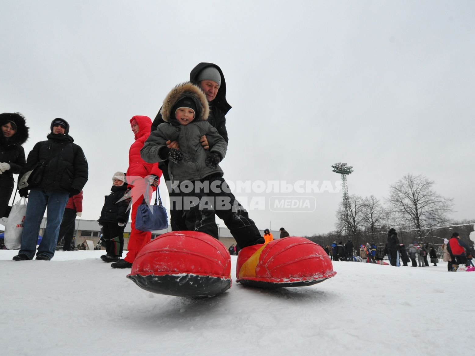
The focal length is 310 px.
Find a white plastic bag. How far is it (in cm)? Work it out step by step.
Location: (15, 225)
Endpoints: (10, 249), (21, 198)
Apparent size = sqrt((21 - 10)**2 + (249 - 198)**2) = 52 px
Real size ~ 57.3 cm
Distance = focal length * real size / apparent size = 310 * 57.3 / 52 = 341.6 cm
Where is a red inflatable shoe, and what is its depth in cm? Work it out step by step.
Location: (182, 265)
Endpoints: (132, 265), (230, 266)
Apparent size = sqrt((230 - 132)**2 + (266 - 265)**2) = 98 px
Real size ~ 49.1 cm
Distance = focal length * real size / apparent size = 310 * 49.1 / 98 = 155.3 cm
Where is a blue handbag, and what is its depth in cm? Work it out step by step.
Location: (152, 215)
Endpoints: (143, 230), (159, 191)
Apparent size = sqrt((159 - 143)**2 + (230 - 191)**2) = 42 px
Real size ~ 39.3 cm
Distance = focal length * real size / apparent size = 310 * 39.3 / 42 = 290.1 cm
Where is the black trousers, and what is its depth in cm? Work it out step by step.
Location: (209, 206)
Endpoints: (171, 189), (263, 238)
Apparent size = sqrt((263 - 171)**2 + (238 - 189)**2) = 104 px
Real size ~ 73.7 cm
Distance = focal length * real size / apparent size = 310 * 73.7 / 104 = 219.7 cm
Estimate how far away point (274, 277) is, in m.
1.84
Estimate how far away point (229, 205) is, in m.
2.21
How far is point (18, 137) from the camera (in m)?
3.63
